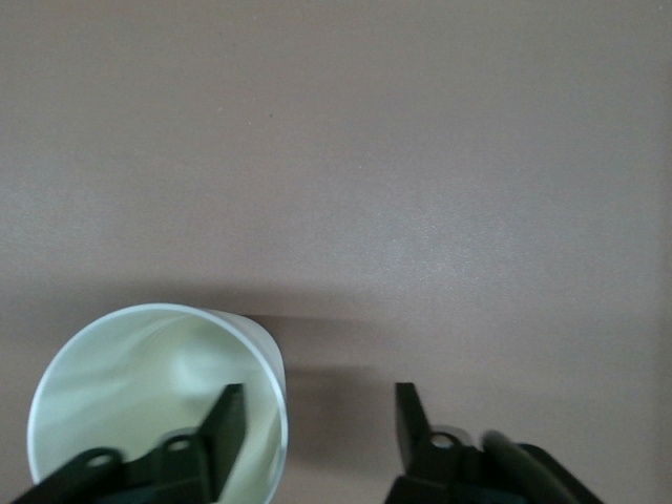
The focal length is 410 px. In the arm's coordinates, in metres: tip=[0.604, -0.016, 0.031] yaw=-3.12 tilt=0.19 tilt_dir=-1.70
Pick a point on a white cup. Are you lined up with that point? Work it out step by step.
White cup: at (141, 375)
Going straight down, the gripper lands at: (313, 380)
Gap right in the image ≈ -0.073 m
Gap up in the image ≈ 0.009 m
Image right, in the arm's axes = (cos(yaw), sin(yaw)) = (cos(-3.12), sin(-3.12)) = (-1.000, -0.022)
Image up, in the arm's axes = (-sin(yaw), cos(yaw)) = (0.022, -1.000)
Move = gap right * image right + gap up * image up = -0.073 * (-1.000, -0.022) + 0.009 * (0.022, -1.000) = (0.073, -0.007) m
New position = tip + move = (0.604, -0.016) + (0.073, -0.007) = (0.677, -0.023) m
Distance to move = sqrt(0.073^2 + (-0.007)^2) = 0.073 m
Lined up (within 0.02 m)? 0.073 >= 0.02, so no
